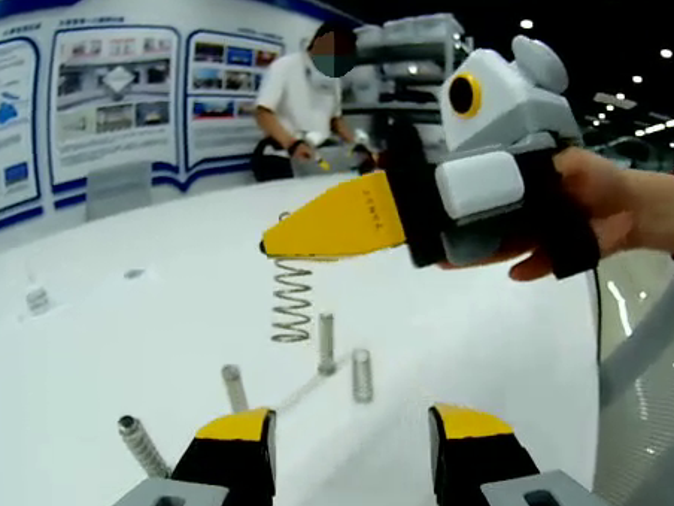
The scene depth at the spot at (413, 32) is two thousand thirty-six millimetres.
In the real scene, the spot at (315, 18) and the spot at (413, 32) are separated by one thousand one hundred eighty-four millimetres, point to point.
Of the two, the spot at (412, 390) and the spot at (315, 18), the one nearest the camera is the spot at (412, 390).
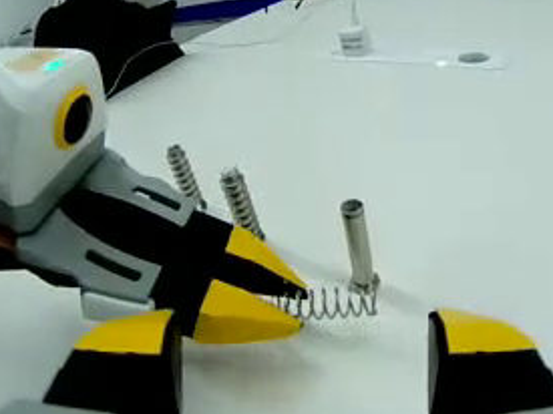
The scene depth at the spot at (278, 203) is three hundred twenty-four millimetres.
In the real scene, the spot at (545, 79) and the spot at (45, 252) are separated by four hundred sixty-one millimetres, point to point.
Of the two, the spot at (517, 49) and the spot at (395, 262), the one nearest the camera is the spot at (395, 262).
